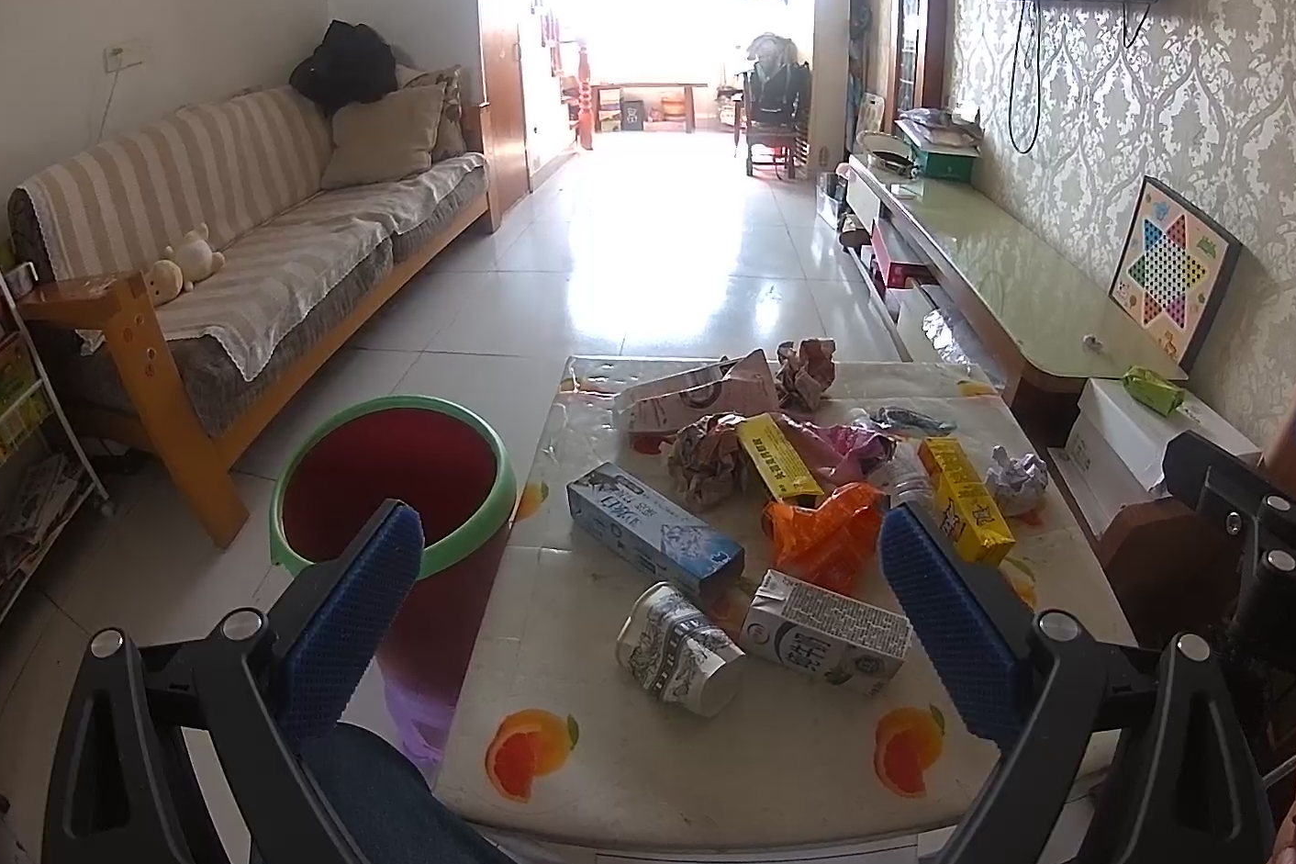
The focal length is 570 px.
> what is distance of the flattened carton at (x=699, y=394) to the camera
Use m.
approx. 0.539m
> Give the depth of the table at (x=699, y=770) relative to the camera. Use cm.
approx. 27.5cm
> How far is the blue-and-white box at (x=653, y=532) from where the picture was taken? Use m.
approx. 0.405m
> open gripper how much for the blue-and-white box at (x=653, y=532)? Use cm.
approx. 5.9cm
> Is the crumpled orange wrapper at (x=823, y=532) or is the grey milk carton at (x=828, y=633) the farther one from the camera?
the crumpled orange wrapper
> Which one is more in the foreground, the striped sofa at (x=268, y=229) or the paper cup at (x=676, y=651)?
the paper cup
